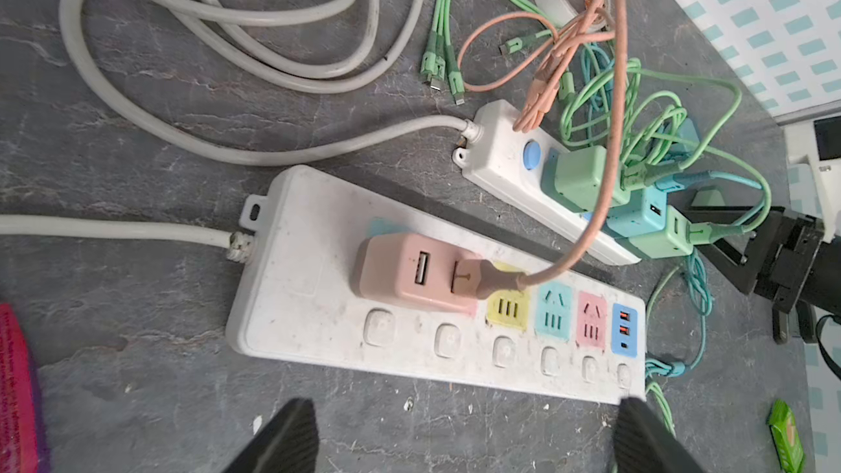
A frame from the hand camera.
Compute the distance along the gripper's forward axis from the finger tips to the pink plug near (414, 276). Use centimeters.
7.6 centimeters.
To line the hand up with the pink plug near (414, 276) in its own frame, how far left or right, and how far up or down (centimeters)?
1.8 centimeters to the left and 2.3 centimeters down.
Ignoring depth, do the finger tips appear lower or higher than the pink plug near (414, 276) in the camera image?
Lower.
